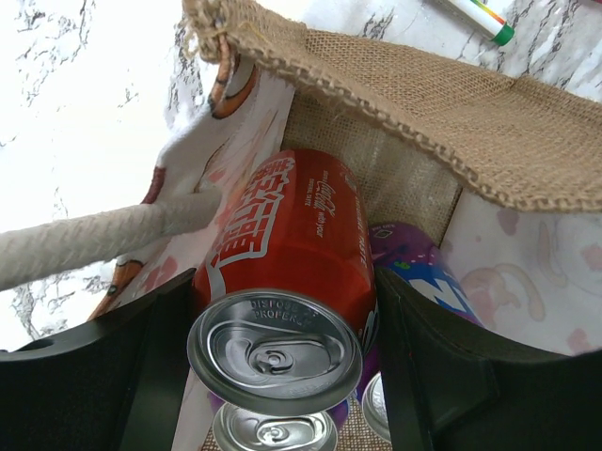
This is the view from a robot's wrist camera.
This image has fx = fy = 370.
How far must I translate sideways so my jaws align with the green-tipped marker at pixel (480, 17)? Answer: 9.5 centimetres right.
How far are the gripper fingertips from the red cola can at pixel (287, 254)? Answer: Approx. 4.4 centimetres.
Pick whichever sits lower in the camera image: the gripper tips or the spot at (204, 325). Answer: The spot at (204, 325).
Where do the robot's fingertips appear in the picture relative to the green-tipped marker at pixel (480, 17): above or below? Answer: Below.
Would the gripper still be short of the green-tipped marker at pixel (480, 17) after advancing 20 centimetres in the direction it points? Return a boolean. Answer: False
